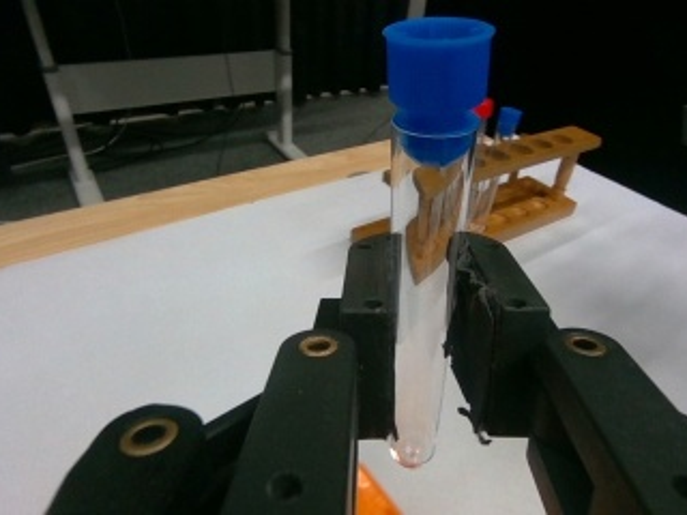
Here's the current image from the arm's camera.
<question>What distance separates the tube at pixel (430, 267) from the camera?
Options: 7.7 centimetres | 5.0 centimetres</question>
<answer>7.7 centimetres</answer>
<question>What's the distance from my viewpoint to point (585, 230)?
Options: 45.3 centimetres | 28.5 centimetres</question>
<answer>45.3 centimetres</answer>
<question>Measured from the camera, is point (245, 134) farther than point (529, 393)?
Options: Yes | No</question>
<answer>Yes</answer>
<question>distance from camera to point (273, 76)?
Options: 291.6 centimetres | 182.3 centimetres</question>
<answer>182.3 centimetres</answer>
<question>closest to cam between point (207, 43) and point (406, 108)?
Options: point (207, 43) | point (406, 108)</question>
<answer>point (406, 108)</answer>
